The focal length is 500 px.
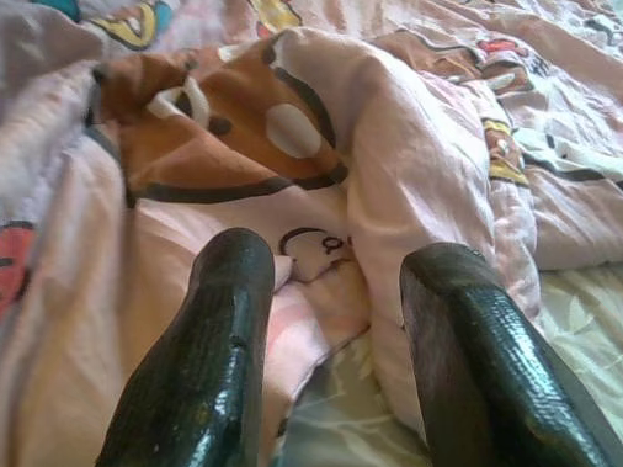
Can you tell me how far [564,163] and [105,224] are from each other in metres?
0.345

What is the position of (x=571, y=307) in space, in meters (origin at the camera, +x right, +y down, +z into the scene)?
(0.184, 0.052, 0.354)

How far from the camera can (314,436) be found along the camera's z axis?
0.257m

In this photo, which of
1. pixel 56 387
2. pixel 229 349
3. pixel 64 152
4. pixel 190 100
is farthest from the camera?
pixel 190 100

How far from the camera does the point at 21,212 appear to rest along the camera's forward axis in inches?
9.42

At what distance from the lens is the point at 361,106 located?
304 mm

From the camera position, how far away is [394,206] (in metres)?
0.277

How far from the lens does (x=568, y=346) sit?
1.074 ft

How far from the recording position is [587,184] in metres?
0.384

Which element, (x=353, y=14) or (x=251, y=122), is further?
(x=353, y=14)

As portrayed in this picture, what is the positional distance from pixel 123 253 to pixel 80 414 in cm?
8.2

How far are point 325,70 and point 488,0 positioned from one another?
0.550 meters

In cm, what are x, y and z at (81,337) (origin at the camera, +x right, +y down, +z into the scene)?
(-11.3, 5.1, 23.8)

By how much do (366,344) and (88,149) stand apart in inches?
7.73

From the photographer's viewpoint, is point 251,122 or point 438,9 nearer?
point 251,122

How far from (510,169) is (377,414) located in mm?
200

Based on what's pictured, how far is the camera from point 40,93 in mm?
285

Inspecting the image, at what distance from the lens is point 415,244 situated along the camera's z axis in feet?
0.889

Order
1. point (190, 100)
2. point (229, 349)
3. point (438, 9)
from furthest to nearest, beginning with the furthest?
point (438, 9), point (190, 100), point (229, 349)

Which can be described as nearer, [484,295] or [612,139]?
[484,295]

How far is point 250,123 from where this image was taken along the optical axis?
31.4cm

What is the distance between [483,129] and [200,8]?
0.957 ft

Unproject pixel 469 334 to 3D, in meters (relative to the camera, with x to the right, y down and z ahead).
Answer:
(0.021, 0.014, 0.067)
